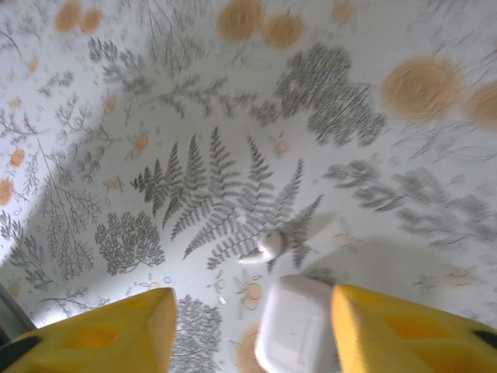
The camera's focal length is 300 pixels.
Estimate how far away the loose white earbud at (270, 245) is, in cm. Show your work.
Actual size ≈ 2.9 cm
Edges: (251, 264), (282, 235)
Size in pixels = √((282 - 251)² + (264 - 235)²) = 42 px
Distance from the camera = focal length · actual size / size in pixels = 300 · 2.9 / 42 = 20.7 cm
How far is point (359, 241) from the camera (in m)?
0.183
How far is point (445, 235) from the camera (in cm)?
16.7
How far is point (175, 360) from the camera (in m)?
0.215
